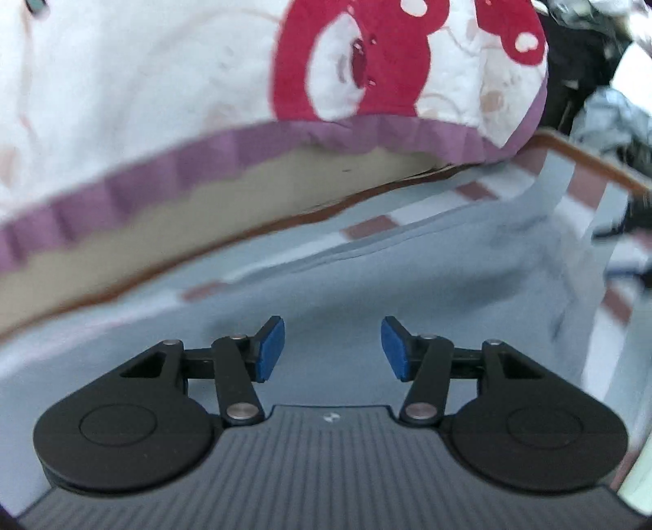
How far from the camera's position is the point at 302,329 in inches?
8.74

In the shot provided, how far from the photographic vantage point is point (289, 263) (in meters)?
0.273

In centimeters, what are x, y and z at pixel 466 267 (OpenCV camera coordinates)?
(13.2, 1.5, 27.5)

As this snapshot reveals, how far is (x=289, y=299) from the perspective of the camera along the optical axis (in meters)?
0.243

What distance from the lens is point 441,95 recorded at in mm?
290

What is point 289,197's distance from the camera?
1.080 ft

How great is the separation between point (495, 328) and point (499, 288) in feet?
0.164

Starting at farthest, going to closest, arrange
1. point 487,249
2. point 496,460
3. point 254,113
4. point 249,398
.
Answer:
point 487,249 → point 254,113 → point 249,398 → point 496,460

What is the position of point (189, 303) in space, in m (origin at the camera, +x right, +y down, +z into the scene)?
(-0.117, 0.043, 0.233)

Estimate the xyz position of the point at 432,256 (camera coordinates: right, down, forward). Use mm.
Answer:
(100, 5, 286)

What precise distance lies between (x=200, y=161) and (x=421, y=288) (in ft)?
0.731

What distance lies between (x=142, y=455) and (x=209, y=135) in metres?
0.246

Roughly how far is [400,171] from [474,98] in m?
0.145

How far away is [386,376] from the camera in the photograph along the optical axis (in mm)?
194

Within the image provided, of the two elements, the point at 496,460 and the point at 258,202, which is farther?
the point at 258,202

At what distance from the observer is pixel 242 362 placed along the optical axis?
0.276ft

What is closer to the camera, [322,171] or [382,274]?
[382,274]

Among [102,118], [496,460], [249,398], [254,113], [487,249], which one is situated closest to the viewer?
[496,460]

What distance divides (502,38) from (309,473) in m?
0.461

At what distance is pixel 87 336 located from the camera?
195mm

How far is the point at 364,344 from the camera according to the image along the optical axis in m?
0.214

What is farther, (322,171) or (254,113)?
(322,171)

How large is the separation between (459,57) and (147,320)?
40.6cm
